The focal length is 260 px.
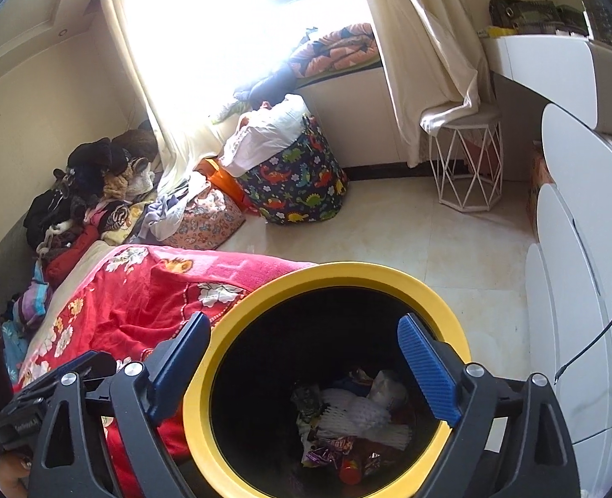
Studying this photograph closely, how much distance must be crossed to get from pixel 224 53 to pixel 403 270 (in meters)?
1.938

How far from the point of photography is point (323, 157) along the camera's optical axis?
1.224 m

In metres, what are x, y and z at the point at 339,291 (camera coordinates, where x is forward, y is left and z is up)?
(0.292, -0.038, -0.049)

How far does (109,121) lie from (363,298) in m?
2.937

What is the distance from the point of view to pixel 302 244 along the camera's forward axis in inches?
49.80

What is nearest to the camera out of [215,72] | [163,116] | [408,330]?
[408,330]

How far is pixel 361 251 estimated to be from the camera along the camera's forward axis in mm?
1080

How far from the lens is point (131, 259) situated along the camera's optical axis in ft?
1.903

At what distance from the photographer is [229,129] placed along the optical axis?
161.2 cm

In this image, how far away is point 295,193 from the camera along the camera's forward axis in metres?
1.212

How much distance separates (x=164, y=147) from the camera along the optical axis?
5.212ft

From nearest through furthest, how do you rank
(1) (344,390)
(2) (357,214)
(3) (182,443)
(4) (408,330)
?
(4) (408,330) → (3) (182,443) → (1) (344,390) → (2) (357,214)

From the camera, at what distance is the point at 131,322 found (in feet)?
1.272

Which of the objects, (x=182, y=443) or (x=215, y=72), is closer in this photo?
(x=182, y=443)

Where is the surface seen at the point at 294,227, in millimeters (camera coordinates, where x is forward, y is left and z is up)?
(1396, 65, 115)

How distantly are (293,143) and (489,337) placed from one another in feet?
3.470

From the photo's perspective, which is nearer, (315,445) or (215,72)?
(315,445)

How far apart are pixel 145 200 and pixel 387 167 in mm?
1638

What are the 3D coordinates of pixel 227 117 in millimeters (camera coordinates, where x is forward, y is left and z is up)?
(1564, 542, 905)

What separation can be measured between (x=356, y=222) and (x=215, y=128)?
1192mm

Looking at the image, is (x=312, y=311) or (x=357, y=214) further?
(x=357, y=214)

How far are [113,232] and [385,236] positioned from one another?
1.700m

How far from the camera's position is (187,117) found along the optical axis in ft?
4.989
